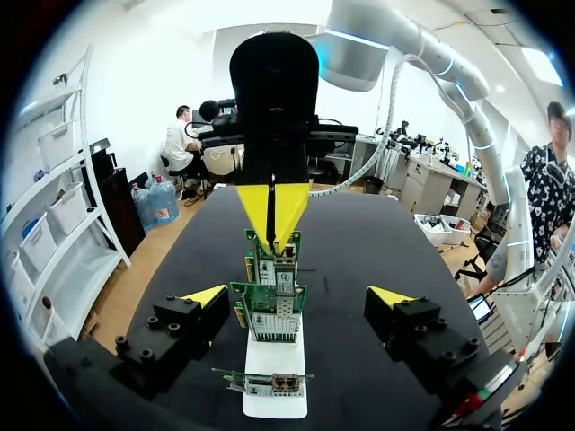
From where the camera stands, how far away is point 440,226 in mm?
1565

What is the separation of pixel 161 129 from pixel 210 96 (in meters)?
1.010

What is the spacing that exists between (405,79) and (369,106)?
0.861m

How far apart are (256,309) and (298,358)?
0.118 meters

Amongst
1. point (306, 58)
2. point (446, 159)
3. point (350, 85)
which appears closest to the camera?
point (306, 58)

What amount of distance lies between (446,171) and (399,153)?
2.481 ft

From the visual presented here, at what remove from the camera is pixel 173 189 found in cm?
163.0

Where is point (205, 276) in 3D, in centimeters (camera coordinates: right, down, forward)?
(-17.6, 10.9, 32.4)

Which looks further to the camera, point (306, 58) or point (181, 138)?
point (181, 138)

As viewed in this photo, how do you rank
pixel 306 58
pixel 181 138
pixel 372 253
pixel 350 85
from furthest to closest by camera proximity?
pixel 181 138 → pixel 372 253 → pixel 350 85 → pixel 306 58

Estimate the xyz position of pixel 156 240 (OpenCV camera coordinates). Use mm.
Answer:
(-1321, 193, 1429)

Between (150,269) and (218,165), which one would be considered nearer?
(150,269)

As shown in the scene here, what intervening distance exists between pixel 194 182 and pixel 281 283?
2660 mm

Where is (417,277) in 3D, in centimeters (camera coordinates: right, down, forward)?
(26.9, 13.0, 34.5)

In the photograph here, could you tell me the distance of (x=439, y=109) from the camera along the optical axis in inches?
81.90

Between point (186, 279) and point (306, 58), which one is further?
point (186, 279)

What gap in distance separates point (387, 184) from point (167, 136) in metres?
3.000

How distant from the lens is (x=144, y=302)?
241 millimetres

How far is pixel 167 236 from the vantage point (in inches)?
58.71

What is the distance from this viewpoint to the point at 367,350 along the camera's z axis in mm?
222

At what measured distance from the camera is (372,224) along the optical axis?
514 mm

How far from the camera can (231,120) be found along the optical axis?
138 millimetres

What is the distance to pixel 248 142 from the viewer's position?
14.8 cm
